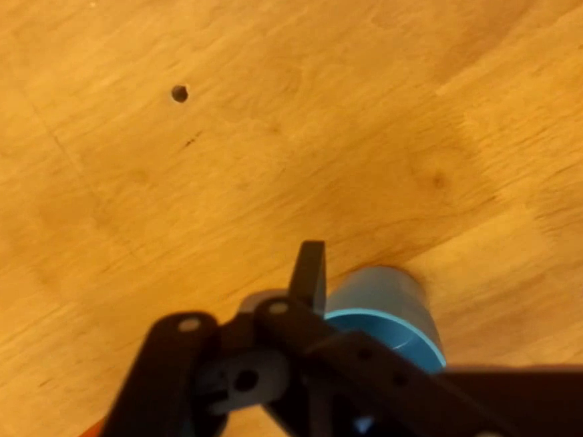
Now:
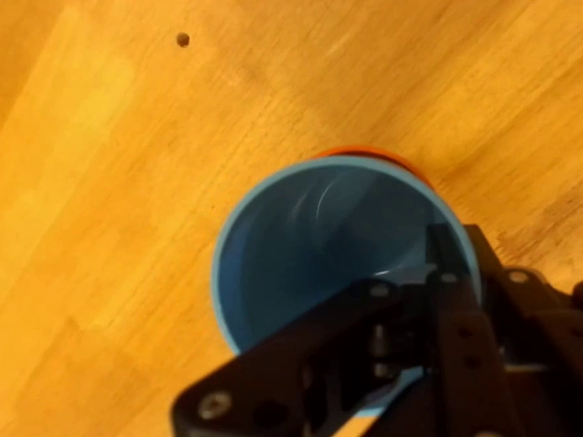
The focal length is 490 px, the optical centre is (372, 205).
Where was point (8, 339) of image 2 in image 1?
out of view
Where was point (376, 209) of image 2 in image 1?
out of view
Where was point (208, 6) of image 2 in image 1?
[8, 205]
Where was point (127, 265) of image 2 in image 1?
out of view
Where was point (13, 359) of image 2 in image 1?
out of view
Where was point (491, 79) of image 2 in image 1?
hidden
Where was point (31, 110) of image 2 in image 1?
out of view
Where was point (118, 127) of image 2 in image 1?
out of view
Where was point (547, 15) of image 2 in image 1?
hidden
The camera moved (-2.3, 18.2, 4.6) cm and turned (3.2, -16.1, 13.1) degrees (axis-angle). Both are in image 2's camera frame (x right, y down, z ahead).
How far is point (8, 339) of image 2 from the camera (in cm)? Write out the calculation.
Match in image 1: out of view, so can't triangulate
Depth ≈ 43.8 cm
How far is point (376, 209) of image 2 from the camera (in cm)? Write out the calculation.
Match in image 1: out of view, so can't triangulate
Depth ≈ 21.0 cm
